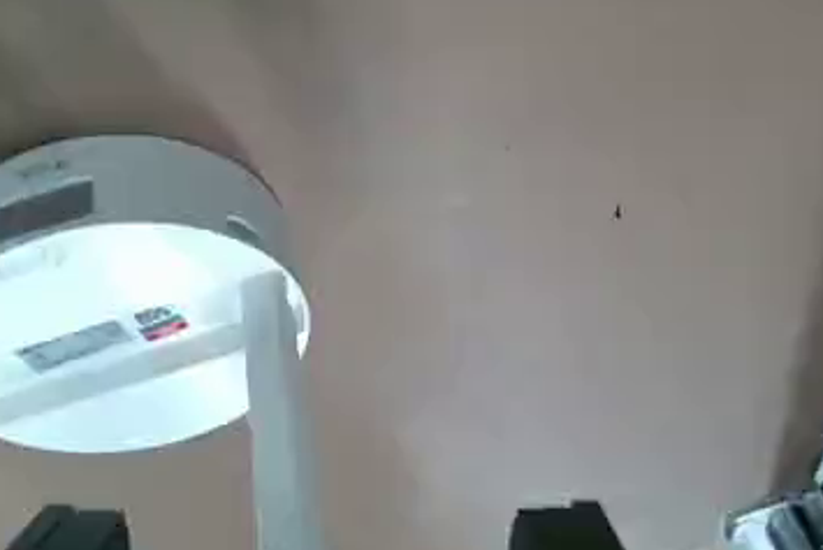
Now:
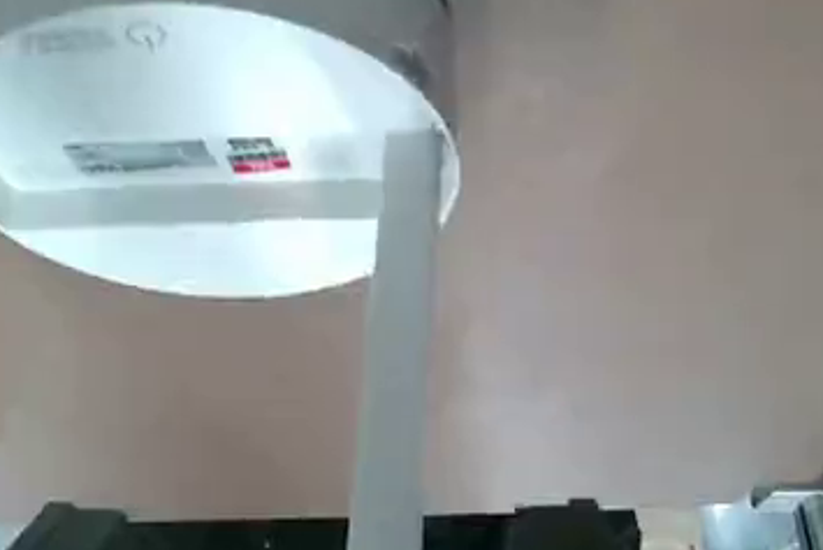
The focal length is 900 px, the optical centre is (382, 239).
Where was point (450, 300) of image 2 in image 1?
[368, 409]
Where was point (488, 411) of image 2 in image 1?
[446, 506]
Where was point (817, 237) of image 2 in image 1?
[629, 277]
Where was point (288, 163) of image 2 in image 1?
[186, 324]
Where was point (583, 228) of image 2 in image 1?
[444, 319]
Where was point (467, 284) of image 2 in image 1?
[375, 391]
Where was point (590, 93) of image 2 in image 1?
[398, 216]
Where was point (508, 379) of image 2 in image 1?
[449, 469]
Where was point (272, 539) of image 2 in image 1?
out of view
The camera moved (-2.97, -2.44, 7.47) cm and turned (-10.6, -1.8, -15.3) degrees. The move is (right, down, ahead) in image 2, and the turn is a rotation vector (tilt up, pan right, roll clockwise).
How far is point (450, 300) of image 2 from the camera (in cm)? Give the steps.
Same point in image 1: (368, 409)
Lens distortion: small
Without the rotation = (368, 409) rotated by (10.6, 1.8, 15.3) degrees = (374, 237)
Parallax in x = 374 - 450 = -76 px
Pixels from centre = 374 - 382 = -8 px
Depth = (focal length · move right - pixels from centre · move ahead) / parallax = (900 · (-2.97) - (-8) · 7.47) / (-76) = (-2673 - (-59.76)) / (-76) = -2613.24 / (-76) = 34.4 cm
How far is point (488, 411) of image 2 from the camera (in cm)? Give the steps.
Same point in image 1: (446, 506)
Lens distortion: small
Without the rotation = (446, 506) rotated by (10.6, 1.8, 15.3) degrees = (423, 345)
Parallax in y = 345 - 411 = -66 px
Pixels from centre = 345 - 239 = 106 px
Depth = (focal length · move down - pixels from centre · move ahead) / parallax = (900 · (-2.44) - 106 · 7.47) / (-66) = (-2196 - 791.82) / (-66) = -2987.82 / (-66) = 45.3 cm
